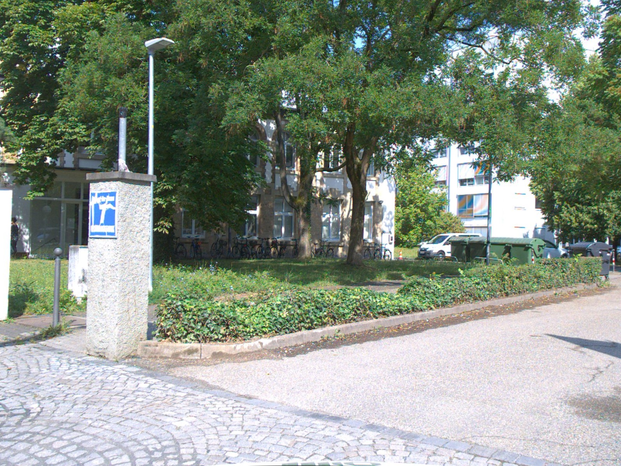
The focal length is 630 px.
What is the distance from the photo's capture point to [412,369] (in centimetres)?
696

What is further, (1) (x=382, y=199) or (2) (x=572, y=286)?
(1) (x=382, y=199)

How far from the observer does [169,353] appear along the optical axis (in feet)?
23.1

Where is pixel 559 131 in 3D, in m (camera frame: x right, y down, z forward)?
(6.47, -2.51, 16.39)

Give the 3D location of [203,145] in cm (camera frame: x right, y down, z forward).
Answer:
(-319, -248, 1855)

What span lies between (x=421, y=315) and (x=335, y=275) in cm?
621

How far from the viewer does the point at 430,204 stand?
51.9 metres

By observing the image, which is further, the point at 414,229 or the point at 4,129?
the point at 414,229

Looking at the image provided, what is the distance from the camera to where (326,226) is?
118ft

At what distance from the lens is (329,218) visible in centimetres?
3604

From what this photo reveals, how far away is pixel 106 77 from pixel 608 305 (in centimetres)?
1345

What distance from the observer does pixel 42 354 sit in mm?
6857

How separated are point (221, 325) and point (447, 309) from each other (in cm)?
546

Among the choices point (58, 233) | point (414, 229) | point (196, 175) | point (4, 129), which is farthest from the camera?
point (414, 229)

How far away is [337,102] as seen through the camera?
486 inches

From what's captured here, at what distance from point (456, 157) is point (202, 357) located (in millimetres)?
61489

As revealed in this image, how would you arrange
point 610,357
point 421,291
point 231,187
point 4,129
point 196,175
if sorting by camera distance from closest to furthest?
point 610,357, point 421,291, point 196,175, point 231,187, point 4,129

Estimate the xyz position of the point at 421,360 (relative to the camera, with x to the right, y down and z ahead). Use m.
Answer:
(1.29, 1.41, 7.33)

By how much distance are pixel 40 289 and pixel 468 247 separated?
24.4 meters

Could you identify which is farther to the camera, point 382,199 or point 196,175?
point 382,199

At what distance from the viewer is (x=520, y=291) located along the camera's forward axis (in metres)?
15.2

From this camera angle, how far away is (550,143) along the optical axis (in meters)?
16.5

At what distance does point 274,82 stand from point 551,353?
24.4ft
